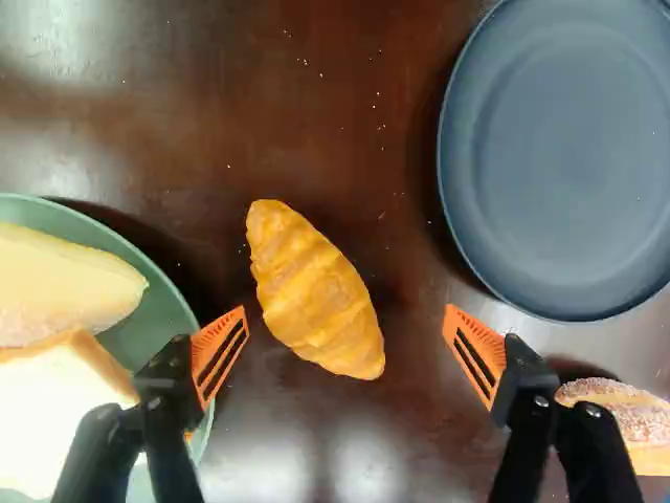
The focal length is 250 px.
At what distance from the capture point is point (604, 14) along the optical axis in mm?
169

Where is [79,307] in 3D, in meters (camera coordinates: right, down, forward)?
(-0.140, 0.024, 0.127)

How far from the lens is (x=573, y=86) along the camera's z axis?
0.589ft

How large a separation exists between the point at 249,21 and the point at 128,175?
0.129 m

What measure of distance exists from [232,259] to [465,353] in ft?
0.545

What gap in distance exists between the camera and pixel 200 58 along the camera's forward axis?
0.158m

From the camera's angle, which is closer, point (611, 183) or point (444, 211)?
point (444, 211)

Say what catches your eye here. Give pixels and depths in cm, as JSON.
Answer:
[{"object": "dark blue plate", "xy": [571, 157], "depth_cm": 18.8}, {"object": "green plate", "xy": [168, 304], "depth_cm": 16.5}, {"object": "table", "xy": [345, 101], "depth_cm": 17.1}, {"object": "croissant", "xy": [317, 291], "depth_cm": 14.4}]

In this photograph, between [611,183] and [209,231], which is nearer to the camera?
[209,231]

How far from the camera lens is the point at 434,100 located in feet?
0.580

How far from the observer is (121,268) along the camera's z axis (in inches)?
5.76

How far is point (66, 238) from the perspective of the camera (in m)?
0.152

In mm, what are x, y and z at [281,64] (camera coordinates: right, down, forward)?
(-42, -130, 163)

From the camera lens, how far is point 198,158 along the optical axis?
167mm

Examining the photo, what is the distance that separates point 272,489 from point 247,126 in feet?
0.954

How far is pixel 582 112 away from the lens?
7.22 inches

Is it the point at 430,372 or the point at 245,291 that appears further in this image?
the point at 430,372

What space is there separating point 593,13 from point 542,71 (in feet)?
0.193
